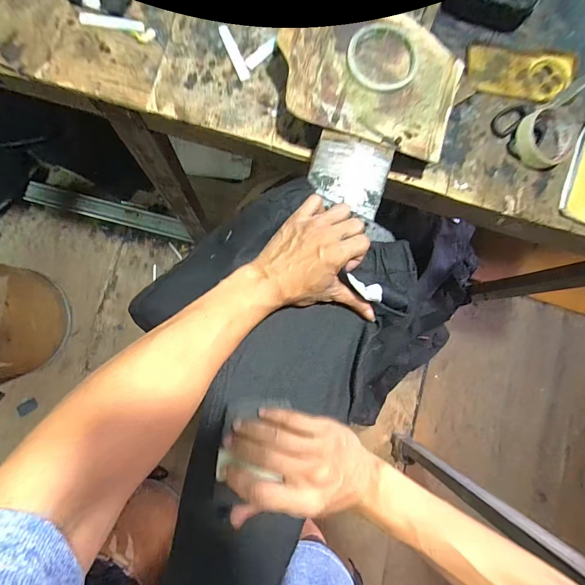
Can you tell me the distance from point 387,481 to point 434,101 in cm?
47.0

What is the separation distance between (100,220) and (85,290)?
0.28 meters

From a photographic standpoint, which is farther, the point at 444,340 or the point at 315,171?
the point at 444,340

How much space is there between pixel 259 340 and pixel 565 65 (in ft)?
2.08

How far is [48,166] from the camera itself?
135.3cm

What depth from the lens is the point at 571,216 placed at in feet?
1.73

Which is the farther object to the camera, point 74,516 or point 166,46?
point 166,46

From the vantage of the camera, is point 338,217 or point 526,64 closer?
point 338,217

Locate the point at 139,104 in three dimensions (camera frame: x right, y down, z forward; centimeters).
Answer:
(-22.0, -26.9, 51.0)

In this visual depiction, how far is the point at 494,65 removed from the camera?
55.8 centimetres

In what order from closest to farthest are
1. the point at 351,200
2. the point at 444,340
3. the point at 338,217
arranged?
1. the point at 338,217
2. the point at 351,200
3. the point at 444,340

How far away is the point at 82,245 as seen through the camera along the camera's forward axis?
1331 millimetres

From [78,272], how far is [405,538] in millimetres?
1355

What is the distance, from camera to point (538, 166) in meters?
0.54

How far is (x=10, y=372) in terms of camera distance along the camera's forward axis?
108.8 cm

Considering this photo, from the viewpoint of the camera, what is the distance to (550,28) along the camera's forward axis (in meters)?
0.59

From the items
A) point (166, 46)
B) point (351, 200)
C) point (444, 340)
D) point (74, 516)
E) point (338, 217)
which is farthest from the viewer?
point (444, 340)

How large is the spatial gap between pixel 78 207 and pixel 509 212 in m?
1.44

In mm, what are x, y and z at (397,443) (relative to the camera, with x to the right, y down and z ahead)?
(406, 585, 1379)

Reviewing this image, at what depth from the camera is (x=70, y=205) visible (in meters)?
1.36

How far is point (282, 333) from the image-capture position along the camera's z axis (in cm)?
42.6

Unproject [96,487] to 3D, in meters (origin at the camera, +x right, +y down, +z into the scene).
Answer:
(-0.114, 0.113, 0.206)

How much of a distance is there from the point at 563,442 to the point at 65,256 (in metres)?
2.25
